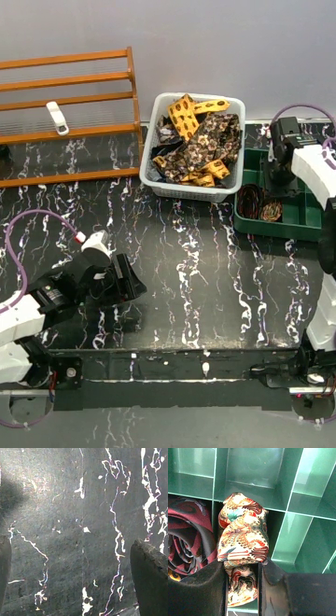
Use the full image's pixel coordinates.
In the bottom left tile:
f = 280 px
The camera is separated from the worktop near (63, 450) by 19.0 centimeters.
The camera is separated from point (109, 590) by 26.4 centimeters.
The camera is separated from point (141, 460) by 23.7 centimeters.
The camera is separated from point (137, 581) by 13.4 centimeters.
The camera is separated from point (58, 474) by 19.3 centimeters.
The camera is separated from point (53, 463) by 18.8 centimeters.
